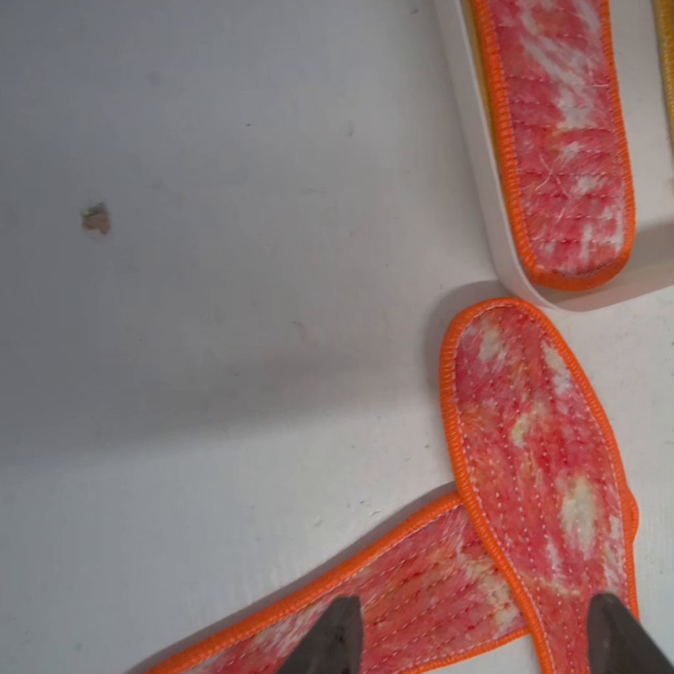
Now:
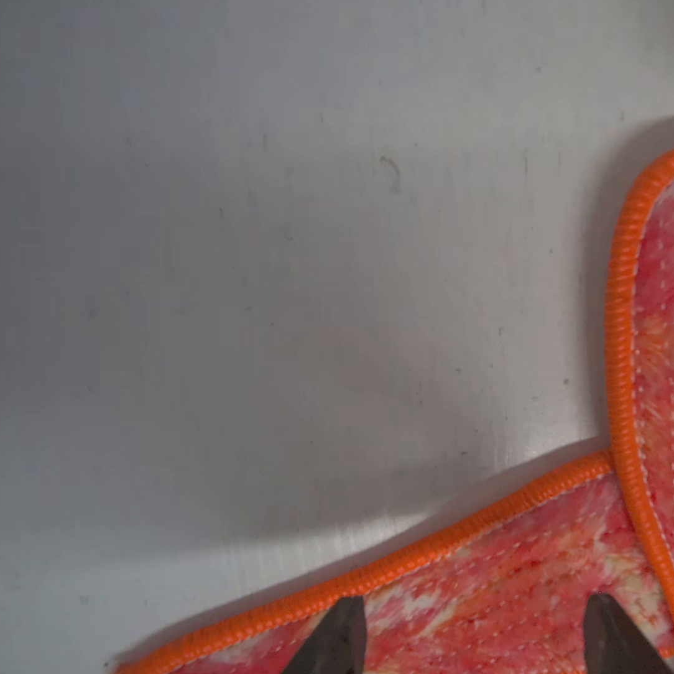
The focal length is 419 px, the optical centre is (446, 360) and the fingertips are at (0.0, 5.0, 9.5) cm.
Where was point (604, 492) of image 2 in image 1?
[458, 517]
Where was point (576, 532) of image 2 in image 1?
[443, 548]
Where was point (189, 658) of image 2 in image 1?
out of view
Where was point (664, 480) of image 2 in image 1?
[492, 504]
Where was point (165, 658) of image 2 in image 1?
out of view
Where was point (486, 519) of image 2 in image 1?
[379, 545]
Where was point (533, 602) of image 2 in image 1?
[419, 604]
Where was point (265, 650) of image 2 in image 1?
[221, 665]
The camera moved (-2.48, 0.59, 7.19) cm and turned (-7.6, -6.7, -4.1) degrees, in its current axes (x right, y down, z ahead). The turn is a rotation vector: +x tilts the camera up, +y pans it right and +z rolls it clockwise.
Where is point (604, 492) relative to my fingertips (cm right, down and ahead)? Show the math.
In image 1: (458, 517)
Lens distortion: small
Without the rotation = (458, 517) rotated by (7.6, 6.7, 4.1) degrees = (497, 459)
Disparity in x = 497 - 604 = -107 px
Pixels from centre = 497 - 446 = 51 px
Depth = (focal length × move right - pixels from centre × move ahead) / disparity = (419 × (-2.48) - 51 × 7.19) / (-107) = (-1039.12 - 366.69) / (-107) = -1405.81 / (-107) = 13.1 cm
Right of the camera ≈ 4.9 cm
Down from the camera ≈ 3.9 cm
Offset = (right, down, depth) - fingertips = (4.9, 3.9, 13.1) - (0.0, 5.0, 9.5) = (4.9, -1.1, 3.6) cm
Would closing now pinch that exact spot? no
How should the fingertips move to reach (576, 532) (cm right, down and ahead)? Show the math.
In image 1: (443, 548)
Lens distortion: small
Without the rotation = (443, 548) rotated by (7.6, 6.7, 4.1) degrees = (480, 486)
Disparity in x = 480 - 576 = -96 px
Pixels from centre = 480 - 446 = 34 px
Depth = (focal length × move right - pixels from centre × move ahead) / disparity = (419 × (-2.48) - 34 × 7.19) / (-96) = (-1039.12 - 244.46) / (-96) = -1283.58 / (-96) = 13.4 cm
Right of the camera ≈ 4.1 cm
Down from the camera ≈ 5.1 cm
Offset = (right, down, depth) - fingertips = (4.1, 5.1, 13.4) - (0.0, 5.0, 9.5) = (4.1, 0.1, 3.9) cm
Would closing now pinch that exact spot? no
